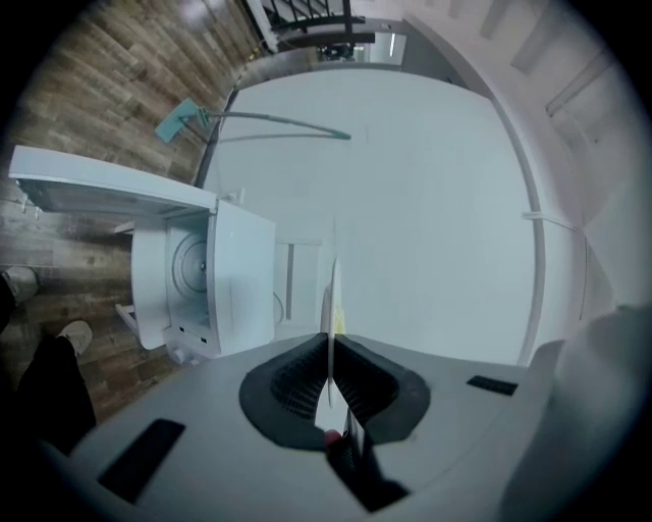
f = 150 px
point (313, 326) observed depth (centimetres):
58.8
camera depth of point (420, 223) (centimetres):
56.9
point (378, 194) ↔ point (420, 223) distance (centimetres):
21.2
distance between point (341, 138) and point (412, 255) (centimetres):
62.6
